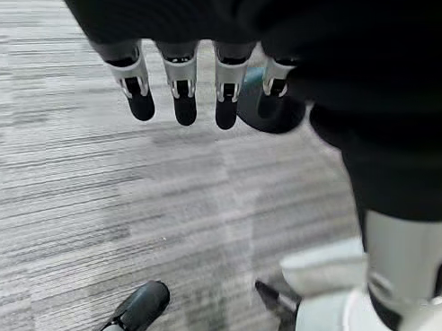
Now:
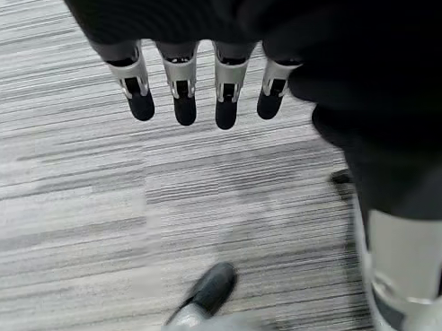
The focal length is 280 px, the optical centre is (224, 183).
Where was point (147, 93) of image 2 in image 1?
on the gripper
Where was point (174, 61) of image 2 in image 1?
on the gripper
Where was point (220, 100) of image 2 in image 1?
on the gripper
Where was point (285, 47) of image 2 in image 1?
on the gripper
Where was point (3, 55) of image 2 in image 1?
out of view
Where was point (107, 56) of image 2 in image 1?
on the gripper
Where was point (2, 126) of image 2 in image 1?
out of view
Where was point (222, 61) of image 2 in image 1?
on the gripper
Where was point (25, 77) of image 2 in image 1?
out of view
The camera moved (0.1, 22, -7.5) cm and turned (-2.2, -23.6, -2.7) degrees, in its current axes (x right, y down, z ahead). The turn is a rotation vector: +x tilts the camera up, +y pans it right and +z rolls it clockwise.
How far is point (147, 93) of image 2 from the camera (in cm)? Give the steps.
Match in image 1: it moves with the camera, so can't triangulate
Estimated depth ≈ 15.5 cm
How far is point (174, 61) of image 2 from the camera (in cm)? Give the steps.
Match in image 1: it moves with the camera, so can't triangulate
Estimated depth ≈ 13.7 cm
